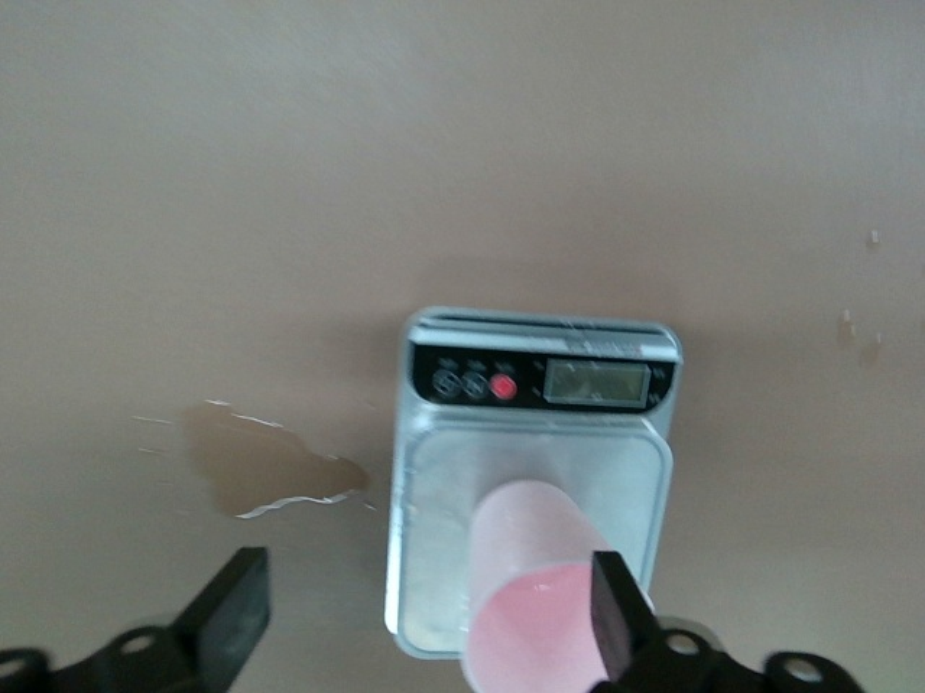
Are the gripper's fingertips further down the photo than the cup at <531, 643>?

No.

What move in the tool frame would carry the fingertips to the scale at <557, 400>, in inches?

Shift 2.3 inches right, 1.0 inches up and 5.3 inches forward.

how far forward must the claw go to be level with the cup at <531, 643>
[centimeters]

About 4.7 centimeters along the axis.

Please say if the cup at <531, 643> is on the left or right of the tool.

Looks like right.

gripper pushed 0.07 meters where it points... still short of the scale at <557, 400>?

yes

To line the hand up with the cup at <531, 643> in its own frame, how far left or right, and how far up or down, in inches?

In the gripper frame, pointing the fingers straight at the cup at <531, 643> calls for a shift of 1.4 inches right and 2.2 inches down.

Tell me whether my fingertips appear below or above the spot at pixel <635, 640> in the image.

The fingertips appear above the spot at pixel <635, 640> in the image.

